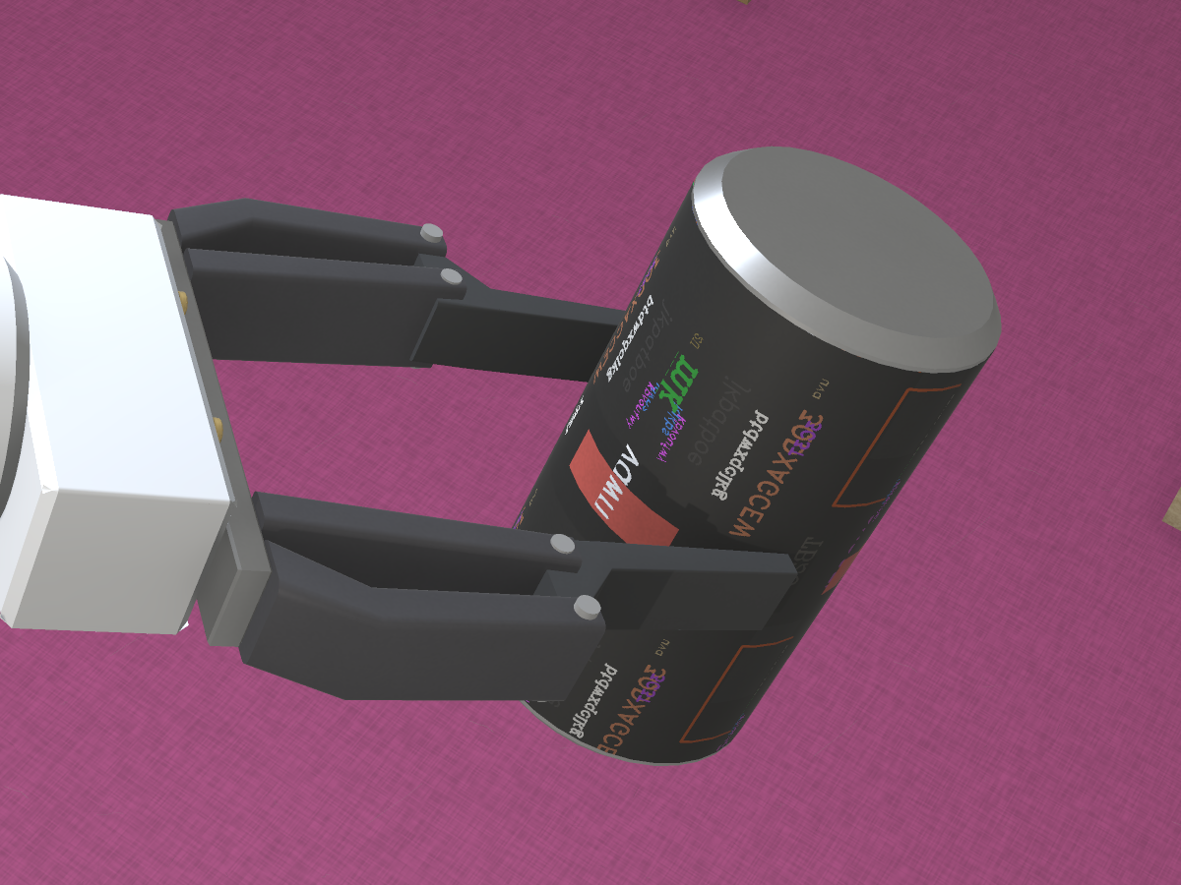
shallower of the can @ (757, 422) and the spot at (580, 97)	The can @ (757, 422)
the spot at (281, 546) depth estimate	0.3 meters
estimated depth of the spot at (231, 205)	0.4 meters
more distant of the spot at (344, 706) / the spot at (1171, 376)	The spot at (1171, 376)
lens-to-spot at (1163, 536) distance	1.8 meters
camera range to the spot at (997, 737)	1.6 meters
